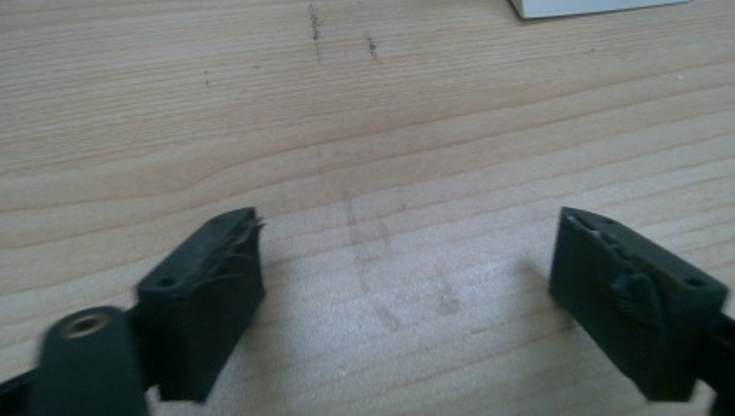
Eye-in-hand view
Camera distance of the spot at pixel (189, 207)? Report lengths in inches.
4.5 in
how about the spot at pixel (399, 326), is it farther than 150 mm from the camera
no
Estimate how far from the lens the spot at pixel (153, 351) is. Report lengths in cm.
6.2 cm
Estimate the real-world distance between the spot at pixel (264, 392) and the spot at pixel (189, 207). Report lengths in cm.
5.8 cm
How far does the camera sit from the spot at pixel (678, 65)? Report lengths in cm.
13.8 cm
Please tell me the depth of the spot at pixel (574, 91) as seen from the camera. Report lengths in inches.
5.2 in
